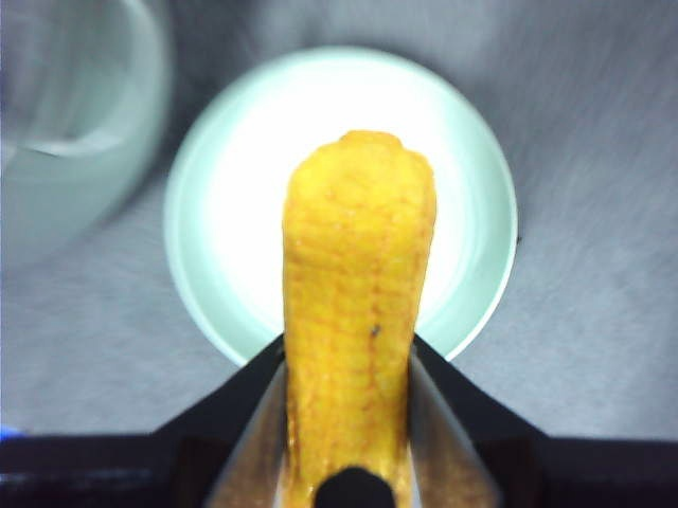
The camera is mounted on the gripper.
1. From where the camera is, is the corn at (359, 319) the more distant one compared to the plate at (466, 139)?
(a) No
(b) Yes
a
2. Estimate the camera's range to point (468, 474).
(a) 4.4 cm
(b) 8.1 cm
b
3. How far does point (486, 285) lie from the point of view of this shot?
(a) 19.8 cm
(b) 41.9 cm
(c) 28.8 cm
c
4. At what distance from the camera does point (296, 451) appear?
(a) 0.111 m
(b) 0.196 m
a
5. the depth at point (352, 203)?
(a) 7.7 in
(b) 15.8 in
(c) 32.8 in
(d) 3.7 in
d
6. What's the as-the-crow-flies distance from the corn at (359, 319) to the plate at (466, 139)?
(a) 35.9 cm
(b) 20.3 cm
b
